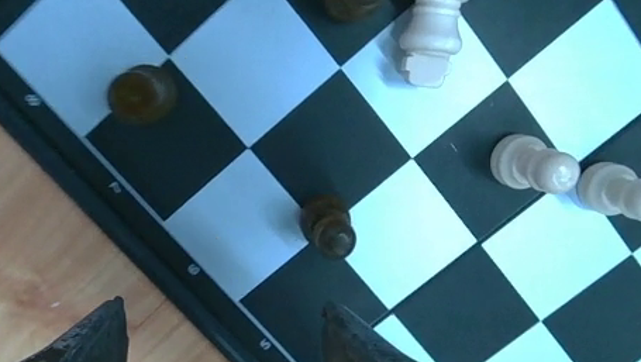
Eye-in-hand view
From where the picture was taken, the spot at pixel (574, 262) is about 209 mm away.
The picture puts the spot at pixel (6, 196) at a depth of 195 mm.
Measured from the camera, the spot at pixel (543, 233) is 206 mm away.
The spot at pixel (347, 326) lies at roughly 126 mm from the camera.
